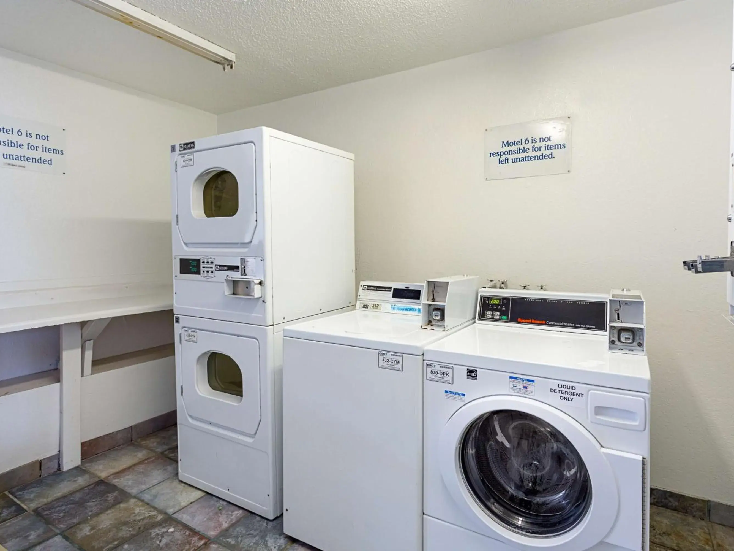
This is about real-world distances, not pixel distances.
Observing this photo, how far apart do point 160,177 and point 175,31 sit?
1.38 metres

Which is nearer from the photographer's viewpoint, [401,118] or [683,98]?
[683,98]

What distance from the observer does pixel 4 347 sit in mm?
2607

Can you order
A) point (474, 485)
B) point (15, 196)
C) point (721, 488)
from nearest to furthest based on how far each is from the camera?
1. point (474, 485)
2. point (721, 488)
3. point (15, 196)

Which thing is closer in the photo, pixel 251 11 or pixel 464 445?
pixel 464 445

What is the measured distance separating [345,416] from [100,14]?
2.27 m

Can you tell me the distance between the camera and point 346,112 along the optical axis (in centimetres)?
300

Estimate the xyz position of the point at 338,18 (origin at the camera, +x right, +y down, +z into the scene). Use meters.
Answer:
(-0.14, -1.29, 2.12)

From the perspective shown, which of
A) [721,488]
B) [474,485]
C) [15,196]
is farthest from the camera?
[15,196]

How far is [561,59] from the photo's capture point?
2.22 meters

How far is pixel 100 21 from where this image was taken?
2.18 meters

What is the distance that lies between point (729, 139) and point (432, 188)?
4.87 feet

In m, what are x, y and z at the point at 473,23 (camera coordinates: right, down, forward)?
(0.55, -1.29, 2.13)

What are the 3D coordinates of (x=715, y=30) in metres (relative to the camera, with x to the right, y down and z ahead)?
(1.61, -1.13, 1.88)

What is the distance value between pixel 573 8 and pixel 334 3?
1154 mm

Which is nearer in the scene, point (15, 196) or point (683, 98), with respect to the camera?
point (683, 98)

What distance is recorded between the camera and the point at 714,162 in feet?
6.25

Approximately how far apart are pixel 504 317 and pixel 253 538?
1586 millimetres

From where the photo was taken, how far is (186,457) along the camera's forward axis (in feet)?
7.97

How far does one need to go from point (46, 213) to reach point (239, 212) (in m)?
1.52

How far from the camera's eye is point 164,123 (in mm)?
3306

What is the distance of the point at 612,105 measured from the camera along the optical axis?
83.0 inches

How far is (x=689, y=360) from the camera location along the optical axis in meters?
1.99
